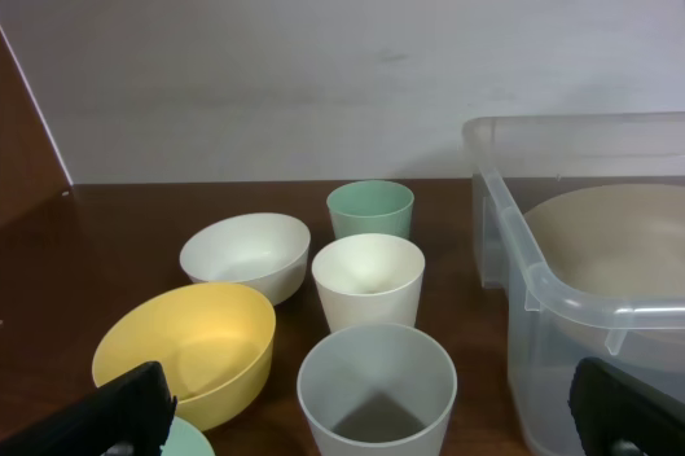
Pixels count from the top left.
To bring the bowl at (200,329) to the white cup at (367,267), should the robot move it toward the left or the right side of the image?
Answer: Right
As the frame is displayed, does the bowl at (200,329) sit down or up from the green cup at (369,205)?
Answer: Down
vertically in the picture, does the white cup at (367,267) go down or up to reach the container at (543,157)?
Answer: Up
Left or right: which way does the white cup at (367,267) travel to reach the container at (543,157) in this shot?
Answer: Right
